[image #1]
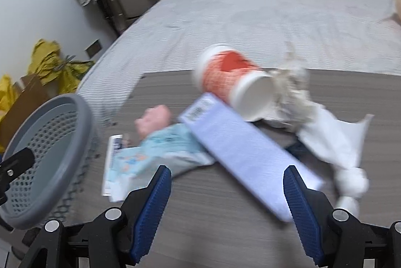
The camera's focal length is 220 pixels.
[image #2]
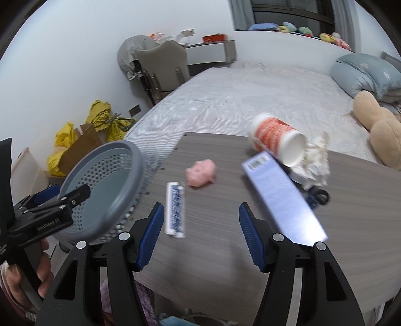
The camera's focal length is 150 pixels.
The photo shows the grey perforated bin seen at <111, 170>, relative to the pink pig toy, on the left.
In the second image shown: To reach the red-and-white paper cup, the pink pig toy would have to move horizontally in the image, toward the right.
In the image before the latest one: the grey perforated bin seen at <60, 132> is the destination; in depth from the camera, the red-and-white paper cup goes farther
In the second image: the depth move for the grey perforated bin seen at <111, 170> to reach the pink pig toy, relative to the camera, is closer
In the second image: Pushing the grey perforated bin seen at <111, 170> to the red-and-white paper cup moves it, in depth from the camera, closer
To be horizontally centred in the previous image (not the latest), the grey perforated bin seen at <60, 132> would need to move right.
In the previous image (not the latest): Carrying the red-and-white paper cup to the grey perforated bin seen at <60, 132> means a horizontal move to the left in the frame.
